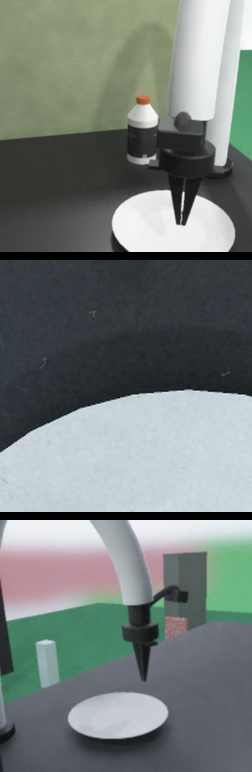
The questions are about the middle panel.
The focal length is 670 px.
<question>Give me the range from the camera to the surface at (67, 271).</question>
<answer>About 22.1 centimeters.</answer>
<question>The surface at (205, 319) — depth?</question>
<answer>About 22.0 centimeters.</answer>
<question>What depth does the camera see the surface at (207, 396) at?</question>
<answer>About 20.5 centimeters.</answer>
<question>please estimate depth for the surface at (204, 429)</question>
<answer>About 21.1 centimeters.</answer>
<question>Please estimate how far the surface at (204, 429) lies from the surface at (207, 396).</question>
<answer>About 1.2 centimeters.</answer>
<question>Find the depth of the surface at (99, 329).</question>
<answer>About 22.4 centimeters.</answer>
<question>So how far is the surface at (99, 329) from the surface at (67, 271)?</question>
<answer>About 2.2 centimeters.</answer>
